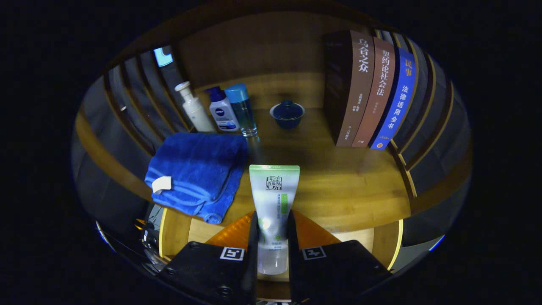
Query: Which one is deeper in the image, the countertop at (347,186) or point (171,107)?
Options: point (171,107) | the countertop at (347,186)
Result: point (171,107)
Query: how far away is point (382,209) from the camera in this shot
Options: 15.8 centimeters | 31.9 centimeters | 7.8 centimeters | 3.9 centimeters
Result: 15.8 centimeters
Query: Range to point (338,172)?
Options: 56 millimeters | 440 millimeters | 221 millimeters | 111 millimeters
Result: 221 millimeters
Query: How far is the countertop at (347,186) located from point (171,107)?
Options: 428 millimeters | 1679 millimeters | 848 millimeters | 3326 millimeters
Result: 428 millimeters
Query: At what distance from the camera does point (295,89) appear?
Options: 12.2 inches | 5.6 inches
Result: 12.2 inches
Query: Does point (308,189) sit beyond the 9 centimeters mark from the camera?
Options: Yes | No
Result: Yes
